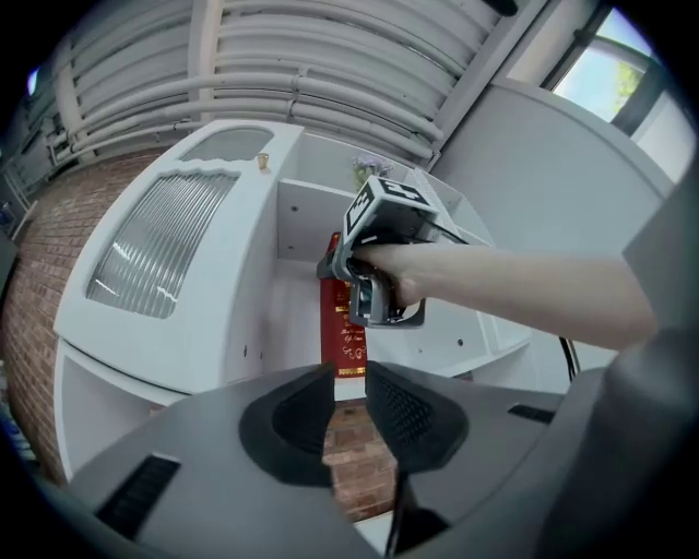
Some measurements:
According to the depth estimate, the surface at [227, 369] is 11.5 centimeters from the camera.
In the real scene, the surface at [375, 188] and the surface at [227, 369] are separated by 22.9 centimeters, point to point.
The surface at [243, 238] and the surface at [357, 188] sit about 42.2 centimeters from each other.
